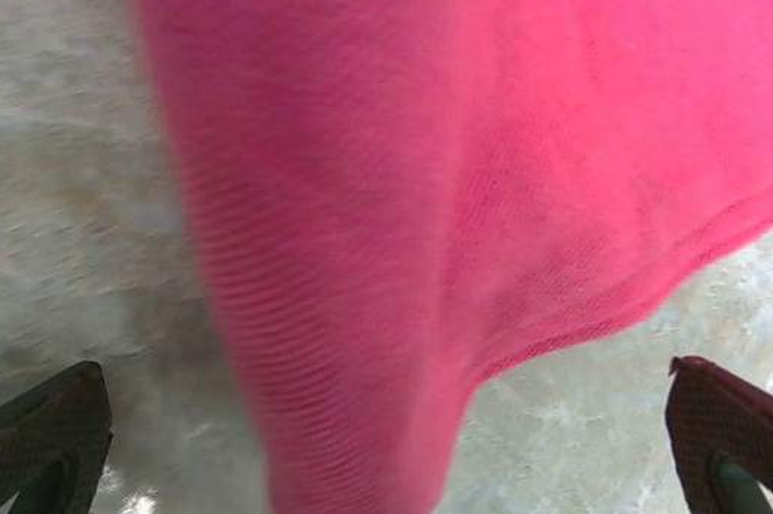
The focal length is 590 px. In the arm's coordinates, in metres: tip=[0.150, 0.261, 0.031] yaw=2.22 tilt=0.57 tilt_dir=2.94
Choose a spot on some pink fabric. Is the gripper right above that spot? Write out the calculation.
Pink fabric: pixel (492, 75)
Going straight down, the gripper lands at: (364, 371)
Gap right in the image ≈ 0.032 m
Gap up in the image ≈ 0.054 m
Image right, in the arm's axes = (cos(yaw), sin(yaw)) = (cos(2.22), sin(2.22)) = (-0.605, 0.797)
Image up, in the arm's axes = (-sin(yaw), cos(yaw)) = (-0.797, -0.605)
Move = gap right * image right + gap up * image up = 0.032 * (-0.605, 0.797) + 0.054 * (-0.797, -0.605) = (-0.062, -0.007) m
Goal = tip + move = (0.150, 0.261) + (-0.062, -0.007) = (0.088, 0.254) m
Length of the move = sqrt((-0.062)^2 + (-0.007)^2) = 0.062 m
Lined up (within 0.02 m)? 0.062 >= 0.02, so no
